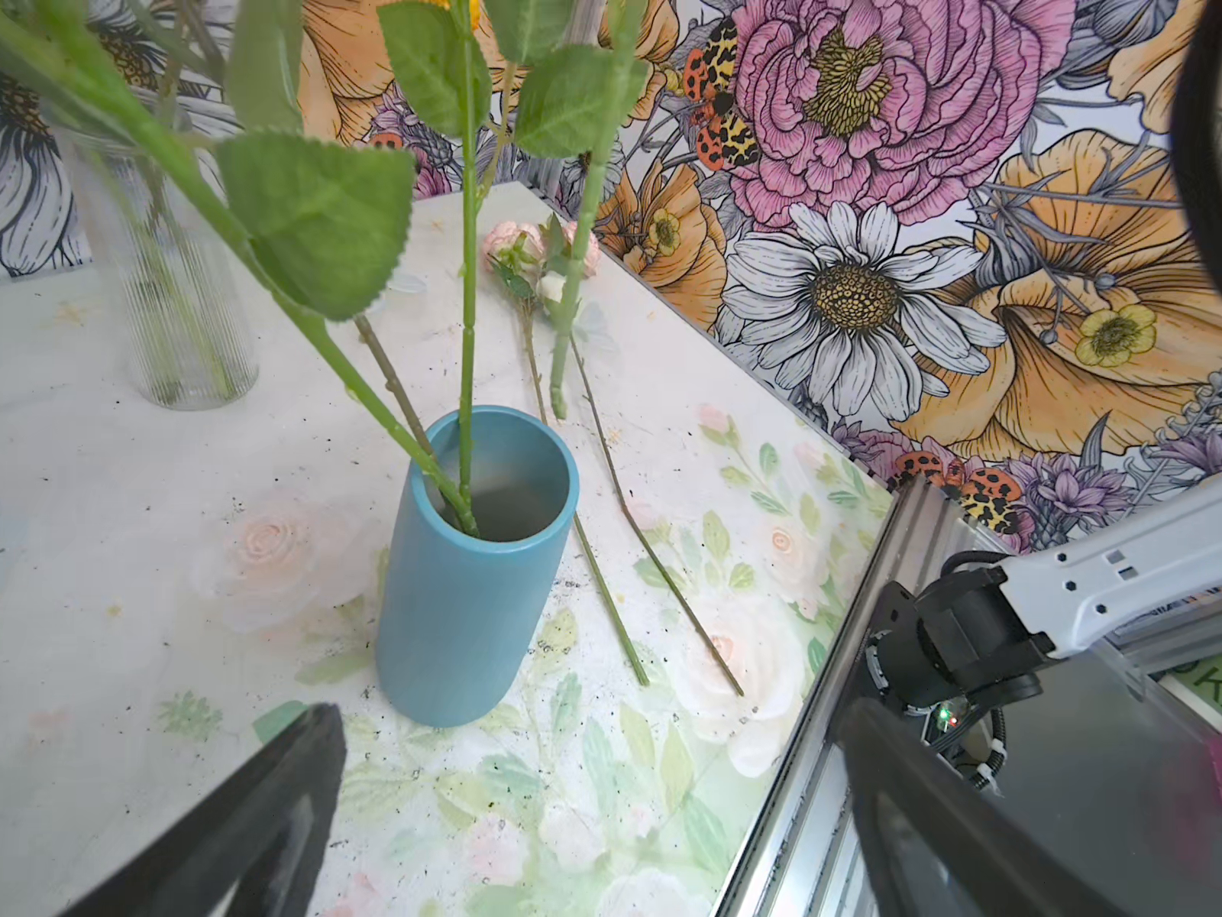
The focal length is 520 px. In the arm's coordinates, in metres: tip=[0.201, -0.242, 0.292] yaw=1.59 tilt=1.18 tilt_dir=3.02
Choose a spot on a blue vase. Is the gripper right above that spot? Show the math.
Blue vase: at (469, 587)
Spot straight below the gripper: (440, 847)
Error right in the picture ≈ -0.021 m, after correcting for the viewing angle (in raw pixels, the point is right of the landing spot)
Error up in the picture ≈ 0.069 m
Picture right, in the arm's axes = (cos(yaw), sin(yaw)) = (cos(1.59), sin(1.59)) = (-0.019, 1.000)
Picture up, in the arm's axes = (-sin(yaw), cos(yaw)) = (-1.000, -0.019)
Move = error right × picture right + error up × picture up = -0.021 × (-0.019, 1.000) + 0.069 × (-1.000, -0.019) = (-0.069, -0.022) m
New position = tip + move = (0.201, -0.242) + (-0.069, -0.022) = (0.132, -0.264) m
Length of the move = √((-0.069)² + (-0.022)²) = 0.072 m
Lined up (within 0.02 m)? 0.072 ≥ 0.02, so no
